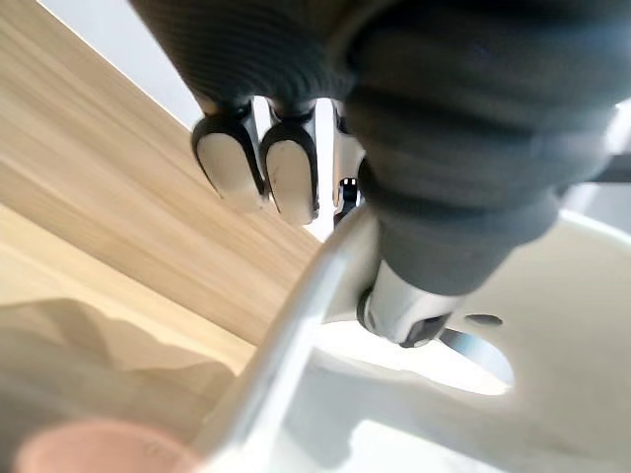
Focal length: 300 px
Query: Between the surface at (73, 370) and the slipper at pixel (492, 404), which is nearer the lens?
Result: the surface at (73, 370)
Query: Is the surface at (47, 367) nearer than 1.2 inches to the camera or not?
Result: no
Query: Now determine: the surface at (354, 403) or the surface at (89, 101), which is farther from the camera?
Result: the surface at (354, 403)
Query: At what distance from the camera does the surface at (175, 334) appear? A rough figure will do. Don't use digits.
Result: five inches
